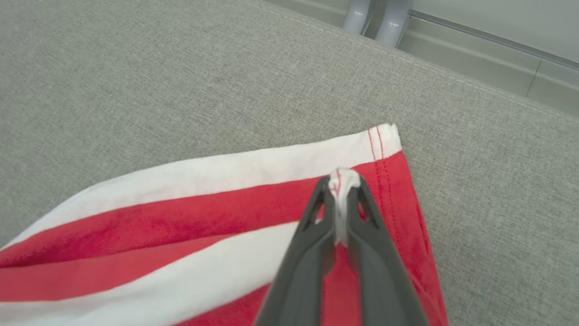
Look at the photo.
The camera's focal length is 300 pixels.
Measured from the camera, is the spot at pixel <454, 132> farther than the spot at pixel <222, 27>? (yes/no)
No
How far away does the spot at pixel <428, 246> sit from the point where this was shot? Reply in plain English.
Estimated at 148 mm.
Say the depth of the spot at pixel <242, 220>. Reply in plain English.
Around 165 mm.
Quick check: how far is the spot at pixel <30, 199> from the spot at pixel <222, 27>? Reply in plain English.
Somewhere around 168 mm.
Quick one: depth of the spot at pixel <385, 146>? Reply in plain English.
Its depth is about 173 mm.
farther from camera: the spot at pixel <552, 247> or the spot at pixel <30, 199>? Reply in plain English.
My answer is the spot at pixel <30, 199>.
I want to know how far the spot at pixel <552, 247> is from the spot at pixel <242, 220>. Reply in plain English.
Looks like 165 mm.
Work out how far the spot at pixel <428, 246> is from the spot at pixel <454, 132>. Reply in plain English.
About 72 mm apart.
